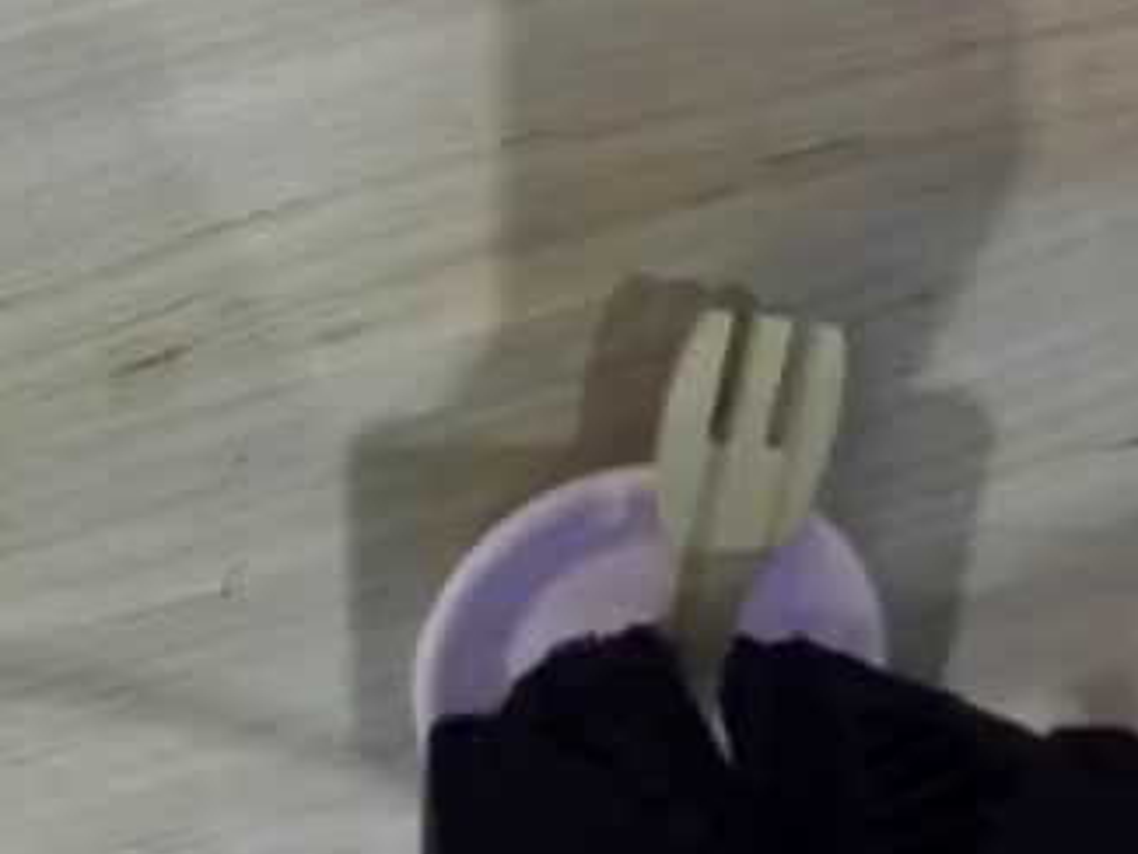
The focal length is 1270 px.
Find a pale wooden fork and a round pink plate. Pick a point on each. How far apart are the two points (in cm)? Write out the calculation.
Pale wooden fork: pixel (754, 397), depth ≈ 19.3 cm
Round pink plate: pixel (561, 579), depth ≈ 21.1 cm
Difference in the image plane ≈ 3.9 cm
Depth difference = 21.1 - 19.3 = 1.8 cm
Distance = sqrt(difference in the image plane^2 + depth difference^2) = sqrt(3.9^2 + 1.8^2) = 4.3 cm
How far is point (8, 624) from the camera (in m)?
0.213
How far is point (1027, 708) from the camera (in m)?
0.235
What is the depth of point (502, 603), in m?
0.210
